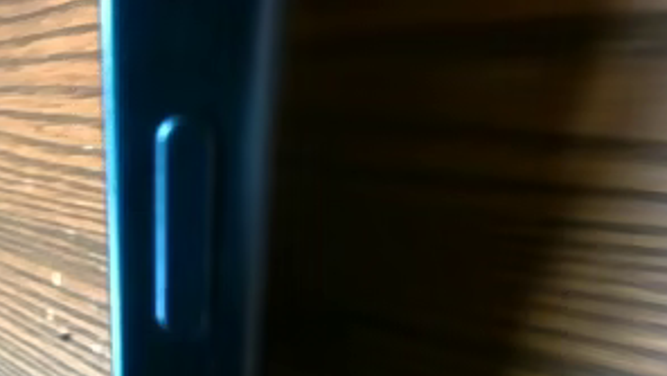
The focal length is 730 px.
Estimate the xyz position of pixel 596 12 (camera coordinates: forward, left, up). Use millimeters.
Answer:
(77, -24, 16)

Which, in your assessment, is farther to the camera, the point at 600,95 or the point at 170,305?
the point at 600,95

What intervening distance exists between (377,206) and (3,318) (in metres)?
0.129

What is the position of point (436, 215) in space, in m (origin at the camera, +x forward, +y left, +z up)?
(0.091, -0.012, -0.003)

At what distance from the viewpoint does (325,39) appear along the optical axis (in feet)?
0.324

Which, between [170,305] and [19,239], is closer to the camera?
[170,305]

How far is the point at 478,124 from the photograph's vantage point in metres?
0.086

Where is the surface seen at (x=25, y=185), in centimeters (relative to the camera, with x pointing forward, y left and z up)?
(16.2, 7.1, 0.1)

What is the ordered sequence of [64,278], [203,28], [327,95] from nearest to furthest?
[203,28]
[327,95]
[64,278]

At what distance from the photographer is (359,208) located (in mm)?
98

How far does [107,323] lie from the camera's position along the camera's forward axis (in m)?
0.145

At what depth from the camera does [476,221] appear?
8.8cm

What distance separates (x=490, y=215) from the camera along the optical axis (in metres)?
0.087

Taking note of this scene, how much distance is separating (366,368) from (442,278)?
0.019 metres

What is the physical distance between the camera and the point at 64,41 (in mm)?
141

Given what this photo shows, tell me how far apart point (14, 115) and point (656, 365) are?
13.7 cm

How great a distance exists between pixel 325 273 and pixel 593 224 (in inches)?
1.45

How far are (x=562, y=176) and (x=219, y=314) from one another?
0.043m

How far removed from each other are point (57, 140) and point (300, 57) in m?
0.071

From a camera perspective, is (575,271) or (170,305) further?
(575,271)

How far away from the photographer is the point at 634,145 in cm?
7.6

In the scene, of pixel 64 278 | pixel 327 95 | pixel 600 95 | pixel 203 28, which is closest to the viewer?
pixel 203 28

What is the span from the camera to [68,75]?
142mm
